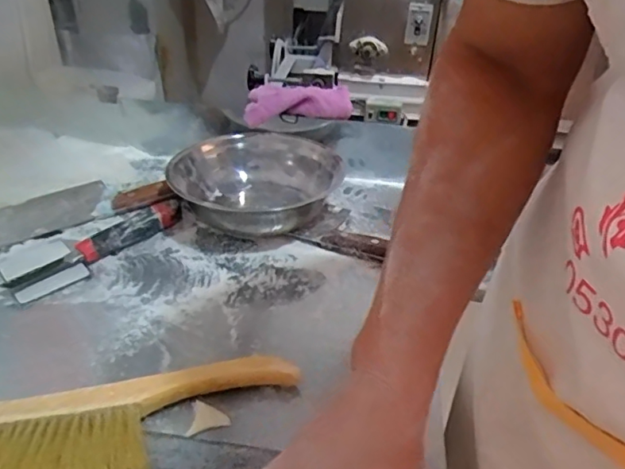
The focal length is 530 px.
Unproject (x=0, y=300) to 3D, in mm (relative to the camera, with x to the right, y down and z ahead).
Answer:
(-330, 69, 560)

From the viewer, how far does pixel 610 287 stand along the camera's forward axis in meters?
0.282

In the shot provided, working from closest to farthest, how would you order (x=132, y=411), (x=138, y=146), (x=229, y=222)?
(x=132, y=411), (x=229, y=222), (x=138, y=146)

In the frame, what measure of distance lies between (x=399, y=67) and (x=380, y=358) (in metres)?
1.414

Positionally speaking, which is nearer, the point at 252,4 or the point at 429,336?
the point at 429,336

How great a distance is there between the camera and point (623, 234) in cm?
26.3

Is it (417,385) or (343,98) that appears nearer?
(417,385)

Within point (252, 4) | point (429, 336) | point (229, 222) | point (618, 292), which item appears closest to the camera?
point (618, 292)

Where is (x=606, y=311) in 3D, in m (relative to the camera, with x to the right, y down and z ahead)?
(0.163, 0.042, 0.298)

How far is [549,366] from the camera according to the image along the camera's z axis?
36.4 centimetres

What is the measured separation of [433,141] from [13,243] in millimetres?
527

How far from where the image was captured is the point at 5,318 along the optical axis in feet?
1.791

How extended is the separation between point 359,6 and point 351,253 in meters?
1.114

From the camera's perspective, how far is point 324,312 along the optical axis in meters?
0.571

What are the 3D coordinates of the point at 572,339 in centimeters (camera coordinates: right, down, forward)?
(16.3, 6.6, 33.6)

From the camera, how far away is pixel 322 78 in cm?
163.9

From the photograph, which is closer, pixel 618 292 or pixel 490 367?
pixel 618 292

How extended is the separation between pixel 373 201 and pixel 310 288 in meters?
0.225

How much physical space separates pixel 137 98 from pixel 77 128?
10.4cm

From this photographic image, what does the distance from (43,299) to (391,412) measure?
1.406 feet

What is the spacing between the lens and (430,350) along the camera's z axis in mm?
309

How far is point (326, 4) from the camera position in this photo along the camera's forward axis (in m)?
1.967

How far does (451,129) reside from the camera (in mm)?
354
